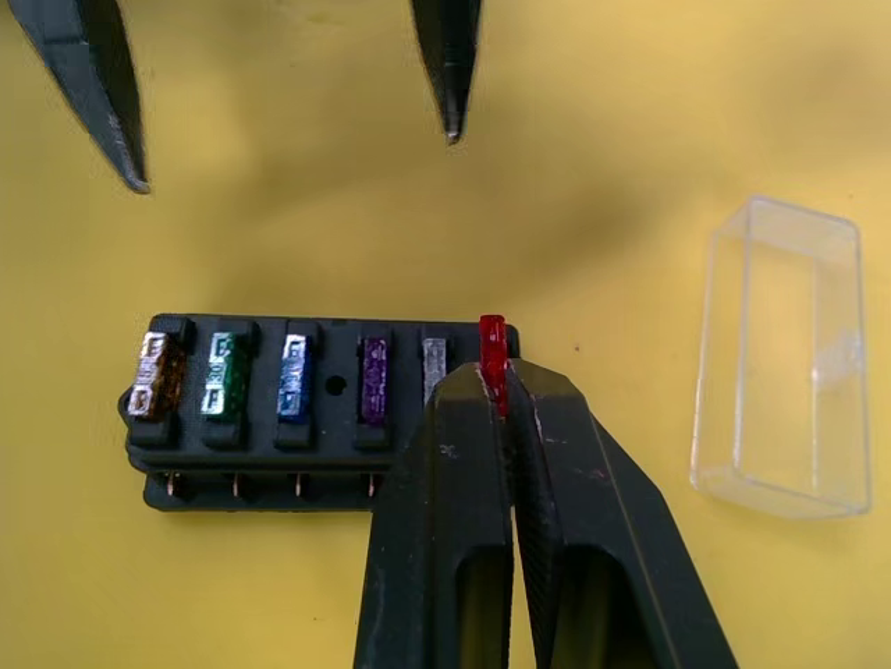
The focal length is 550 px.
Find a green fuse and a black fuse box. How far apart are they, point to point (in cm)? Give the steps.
Green fuse: pixel (227, 361), depth ≈ 12.1 cm
Black fuse box: pixel (252, 463), depth ≈ 12.1 cm
Difference in the image plane ≈ 2.3 cm
Depth difference = 12.1 - 12.1 = 0.0 cm
Total distance = √(difference in the image plane² + depth difference²) = √(2.3² + 0.0²) = 2.3 cm
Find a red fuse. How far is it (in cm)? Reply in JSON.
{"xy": [493, 333], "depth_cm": 10.4}
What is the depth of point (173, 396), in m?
0.121
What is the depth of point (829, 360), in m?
0.171
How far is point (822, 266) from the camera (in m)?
0.186
